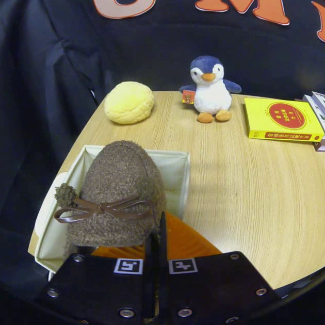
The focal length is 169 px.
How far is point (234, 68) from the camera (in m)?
0.577
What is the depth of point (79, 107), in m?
0.867
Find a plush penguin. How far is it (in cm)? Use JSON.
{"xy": [210, 89], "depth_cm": 46.0}
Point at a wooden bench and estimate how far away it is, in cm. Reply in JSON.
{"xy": [260, 196], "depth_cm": 33.7}
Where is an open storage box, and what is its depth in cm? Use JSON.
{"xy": [178, 171], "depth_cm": 27.2}
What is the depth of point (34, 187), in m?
0.675
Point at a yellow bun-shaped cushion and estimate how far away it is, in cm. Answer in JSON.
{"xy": [129, 102], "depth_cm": 49.0}
